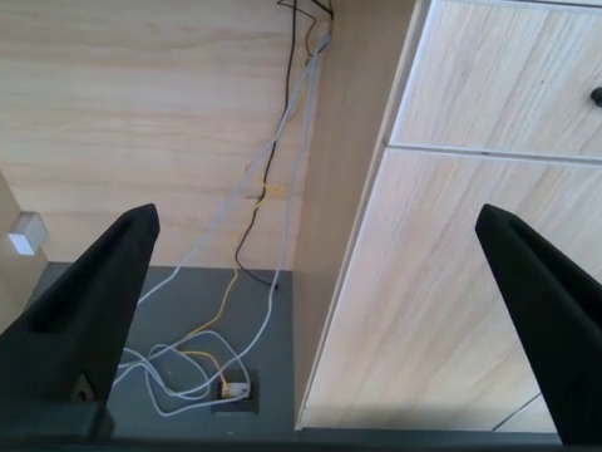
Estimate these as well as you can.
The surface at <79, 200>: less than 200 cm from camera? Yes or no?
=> Yes
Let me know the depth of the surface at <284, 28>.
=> 80.7 cm.
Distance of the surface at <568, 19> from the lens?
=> Around 31.2 cm.
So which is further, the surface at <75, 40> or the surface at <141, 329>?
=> The surface at <141, 329>, by depth.
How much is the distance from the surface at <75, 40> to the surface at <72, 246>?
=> About 63.0 cm, straight-line.
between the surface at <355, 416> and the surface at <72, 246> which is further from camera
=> The surface at <72, 246>, by depth.
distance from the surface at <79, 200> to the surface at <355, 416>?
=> Close to 86.1 cm.
